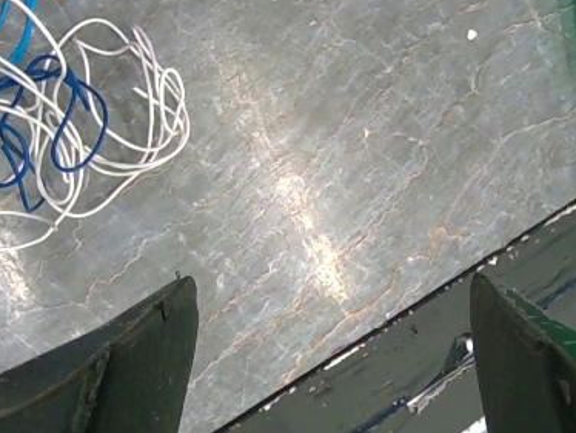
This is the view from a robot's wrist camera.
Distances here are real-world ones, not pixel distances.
What's the spatial distance between the spot at (465, 159) and the spot at (205, 218)? Roughly is fine. Use a full sentence.
The real-world distance between the spot at (465, 159) and the spot at (205, 218) is approximately 18 cm.
which is deeper the spot at (110, 151) or the spot at (481, 34)
Use a full sentence.
Of the spot at (110, 151) and the spot at (481, 34), the one sitting further away is the spot at (481, 34).
So how far away from us is the spot at (205, 218) in this picture? Roughly is fine. Use a full sentence.
The camera is separated from the spot at (205, 218) by 35 cm.
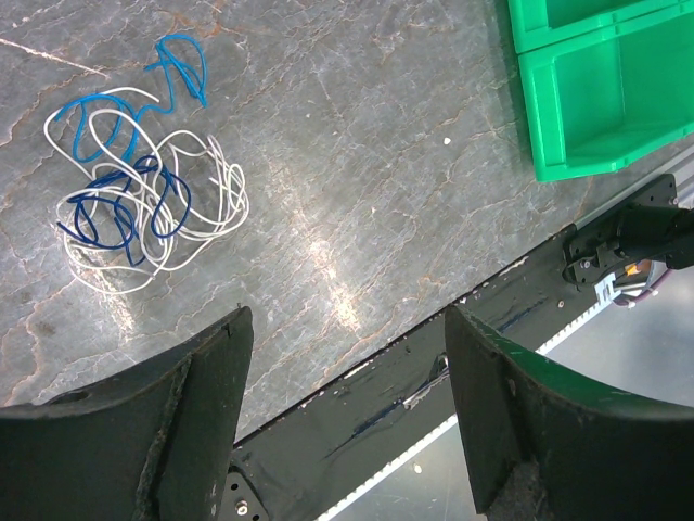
What's the spatial distance between the spot at (300, 482) and the spot at (323, 99)? Roughly is fine. Use a full sentence.
The real-world distance between the spot at (300, 482) and the spot at (323, 99) is approximately 34 cm.
which is deeper the spot at (300, 482) or the spot at (667, 360)
Use a full sentence.
Of the spot at (300, 482) and the spot at (667, 360), the one sitting further away is the spot at (667, 360).
So how far away from us is the spot at (487, 136) in this picture? Roughly is fine. Use a full sentence.
The camera is separated from the spot at (487, 136) by 41 cm.
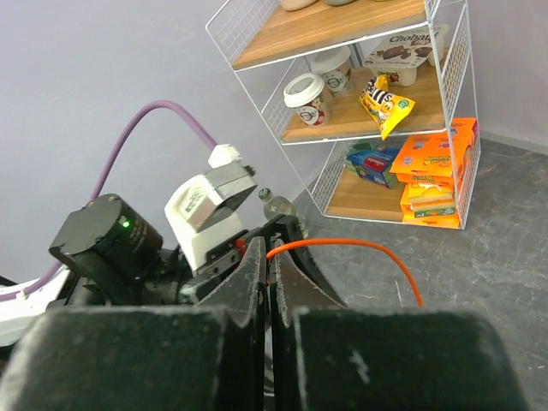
What's the spatial distance between the spot at (98, 210) and the spot at (282, 90)? Roughly is fine. Use a full sentence.
The real-world distance between the spot at (98, 210) and the spot at (282, 90) is approximately 63 cm.
which is deeper the spot at (282, 90) or the spot at (98, 210)
Use a full sentence.
Of the spot at (282, 90) and the spot at (98, 210), the one sitting further away is the spot at (282, 90).
So how far away from us is the spot at (279, 128) in this picture? Roughly is fine. Use a full sentence.
The camera is separated from the spot at (279, 128) by 65 cm.
